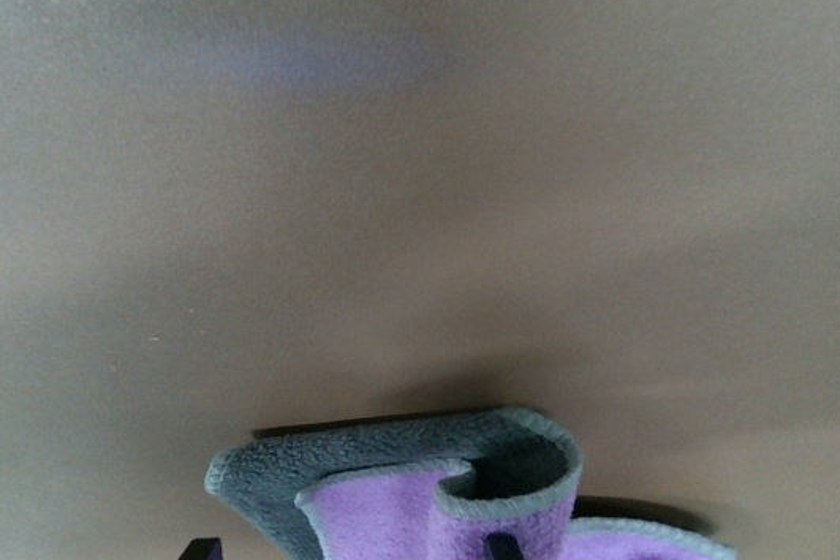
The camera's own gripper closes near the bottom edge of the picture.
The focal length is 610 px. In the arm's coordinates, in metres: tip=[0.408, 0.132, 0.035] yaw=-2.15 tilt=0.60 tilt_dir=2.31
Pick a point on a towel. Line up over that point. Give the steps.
Towel: pixel (383, 510)
Where the gripper would land: (372, 485)
Offset right in the picture ≈ 0.004 m
Offset up in the picture ≈ -0.008 m
Picture right, in the arm's axes = (cos(yaw), sin(yaw)) = (cos(-2.15), sin(-2.15)) = (-0.547, -0.837)
Picture up, in the arm's axes = (-sin(yaw), cos(yaw)) = (0.837, -0.547)
Move = offset right * picture right + offset up * picture up = 0.004 * (-0.547, -0.837) + (-0.008) * (0.837, -0.547) = (-0.009, 0.001) m
Goal = tip + move = (0.408, 0.132) + (-0.009, 0.001) = (0.399, 0.133) m
Length of the move = sqrt((-0.009)^2 + 0.001^2) = 0.009 m
Lined up to begin with (within 0.02 m)? 0.009 < 0.02, so yes
